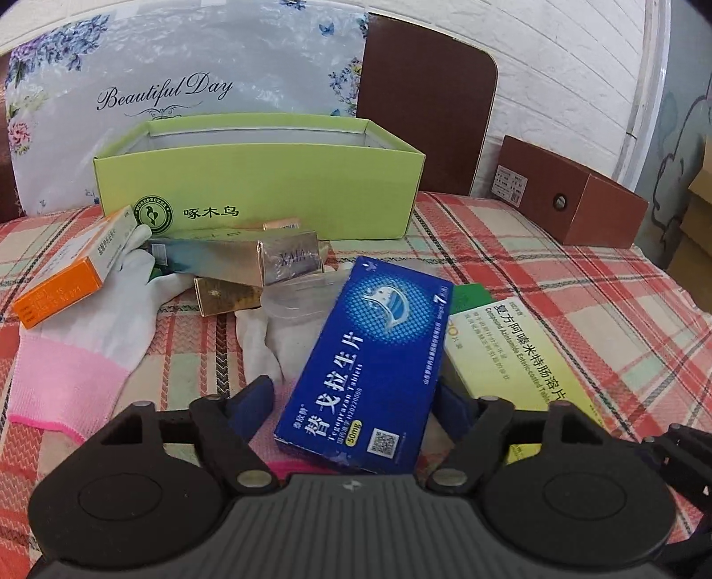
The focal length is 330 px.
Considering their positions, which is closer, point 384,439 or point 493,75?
point 384,439

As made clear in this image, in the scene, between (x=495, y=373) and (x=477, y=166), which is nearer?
(x=495, y=373)

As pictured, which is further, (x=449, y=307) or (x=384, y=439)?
(x=449, y=307)

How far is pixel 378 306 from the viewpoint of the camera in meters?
0.159

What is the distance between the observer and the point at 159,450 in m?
0.064

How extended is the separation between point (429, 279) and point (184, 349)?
0.144m

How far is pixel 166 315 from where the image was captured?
0.193 metres

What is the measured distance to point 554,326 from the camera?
254mm

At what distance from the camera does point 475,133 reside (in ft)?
1.404

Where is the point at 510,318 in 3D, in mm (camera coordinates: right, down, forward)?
(90, 10, 172)

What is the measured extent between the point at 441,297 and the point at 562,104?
1.920 ft

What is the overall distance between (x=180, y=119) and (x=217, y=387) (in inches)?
12.61

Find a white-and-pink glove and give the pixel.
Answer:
[263,334]

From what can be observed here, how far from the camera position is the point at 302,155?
234 mm

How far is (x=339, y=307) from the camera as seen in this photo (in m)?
0.157

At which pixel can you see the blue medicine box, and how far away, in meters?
[369, 361], 0.140 meters

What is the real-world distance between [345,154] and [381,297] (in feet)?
0.460

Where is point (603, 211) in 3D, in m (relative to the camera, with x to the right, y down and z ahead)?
(0.376, -0.134, 0.375)

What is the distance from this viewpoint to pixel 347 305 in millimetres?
158
